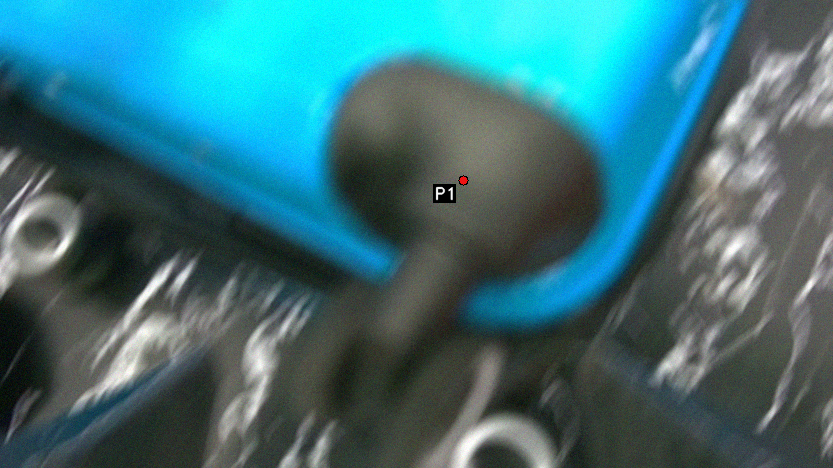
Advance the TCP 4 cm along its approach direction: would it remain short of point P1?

Yes

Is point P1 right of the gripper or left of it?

Right

